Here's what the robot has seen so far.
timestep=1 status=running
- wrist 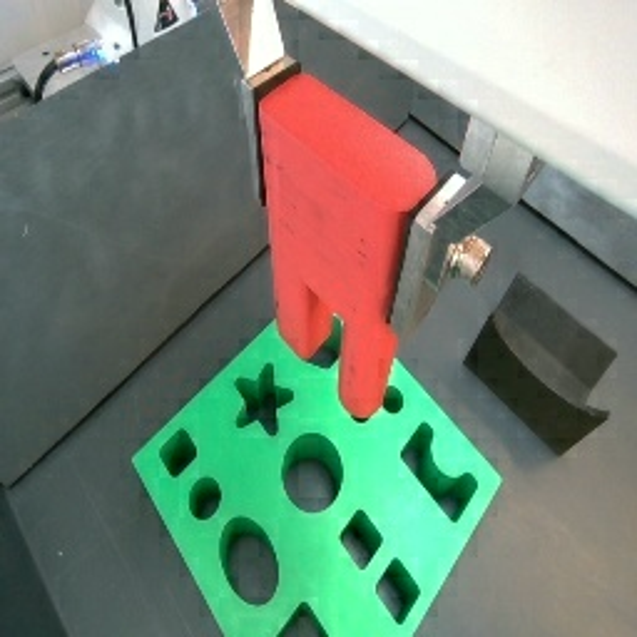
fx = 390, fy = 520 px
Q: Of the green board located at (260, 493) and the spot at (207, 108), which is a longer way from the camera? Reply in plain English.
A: Between the green board located at (260, 493) and the spot at (207, 108), the more distant from the lens is the spot at (207, 108).
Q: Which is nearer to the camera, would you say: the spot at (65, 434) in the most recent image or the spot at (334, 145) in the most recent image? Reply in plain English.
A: Out of the spot at (65, 434) in the most recent image and the spot at (334, 145) in the most recent image, closest to the camera is the spot at (334, 145) in the most recent image.
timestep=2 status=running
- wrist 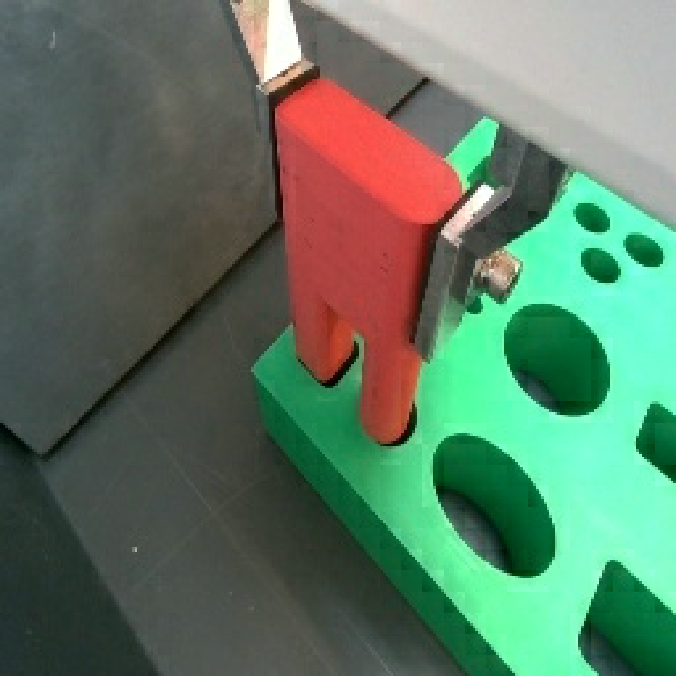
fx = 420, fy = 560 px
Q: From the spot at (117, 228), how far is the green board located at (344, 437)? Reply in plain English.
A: Measured point to point, the spot at (117, 228) and the green board located at (344, 437) are 17 cm apart.
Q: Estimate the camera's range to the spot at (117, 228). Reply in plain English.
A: By my estimate, the spot at (117, 228) is 25 cm from the camera.
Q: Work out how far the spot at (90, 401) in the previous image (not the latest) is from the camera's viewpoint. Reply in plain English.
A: The spot at (90, 401) in the previous image (not the latest) has a depth from the camera of 39 cm.
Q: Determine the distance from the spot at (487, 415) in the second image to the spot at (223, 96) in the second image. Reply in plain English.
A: The distance of the spot at (487, 415) in the second image from the spot at (223, 96) in the second image is about 24 cm.
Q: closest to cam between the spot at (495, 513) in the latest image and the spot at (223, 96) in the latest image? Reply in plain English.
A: Looking at the spot at (495, 513) in the latest image and the spot at (223, 96) in the latest image, the camera sits closer to the spot at (495, 513) in the latest image.
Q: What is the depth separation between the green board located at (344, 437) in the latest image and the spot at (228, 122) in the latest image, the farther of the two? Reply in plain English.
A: Relative to the camera, the spot at (228, 122) in the latest image is deeper than the green board located at (344, 437) in the latest image by 10 cm.
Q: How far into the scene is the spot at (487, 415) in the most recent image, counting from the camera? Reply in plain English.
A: The z-distance from the camera to the spot at (487, 415) in the most recent image is 19 cm.
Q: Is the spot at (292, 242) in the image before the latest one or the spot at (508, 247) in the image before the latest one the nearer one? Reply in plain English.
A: Measured from the camera, the closer of the spot at (292, 242) in the image before the latest one and the spot at (508, 247) in the image before the latest one is the spot at (292, 242) in the image before the latest one.
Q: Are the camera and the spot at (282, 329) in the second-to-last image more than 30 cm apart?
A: no
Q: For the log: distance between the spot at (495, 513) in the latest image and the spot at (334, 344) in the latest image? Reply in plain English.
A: The 3D distance between the spot at (495, 513) in the latest image and the spot at (334, 344) in the latest image comes to 11 cm.
